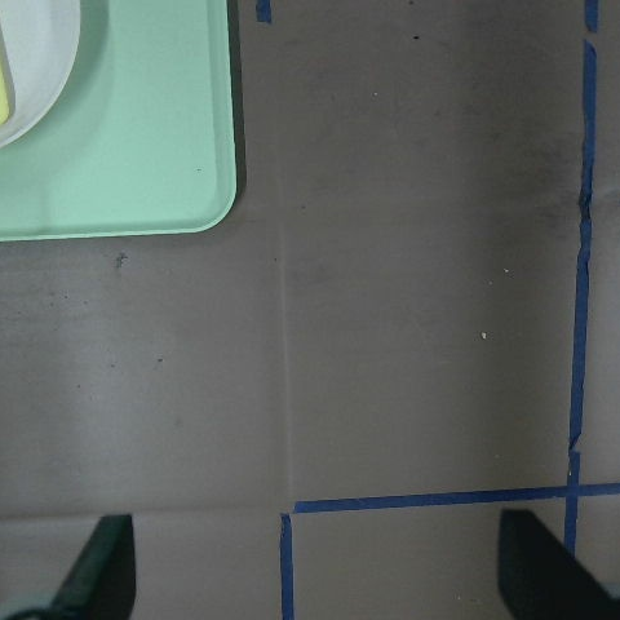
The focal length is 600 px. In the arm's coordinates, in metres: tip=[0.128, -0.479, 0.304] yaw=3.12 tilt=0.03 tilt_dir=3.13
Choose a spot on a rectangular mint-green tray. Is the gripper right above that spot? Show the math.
Rectangular mint-green tray: at (129, 155)
Going straight down, the gripper lands at: (275, 346)
Error right in the picture ≈ -0.102 m
Error up in the picture ≈ 0.145 m
Picture right, in the arm's axes = (cos(yaw), sin(yaw)) = (cos(3.12), sin(3.12)) = (-1.000, 0.022)
Picture up, in the arm's axes = (-sin(yaw), cos(yaw)) = (-0.022, -1.000)
Move = error right · picture right + error up · picture up = -0.102 · (-1.000, 0.022) + 0.145 · (-0.022, -1.000) = (0.099, -0.147) m
Goal = tip + move = (0.128, -0.479) + (0.099, -0.147) = (0.227, -0.626) m
Distance to move = √(0.099² + (-0.147)²) = 0.177 m
Lined up (within 0.02 m)? 0.177 ≥ 0.02, so no
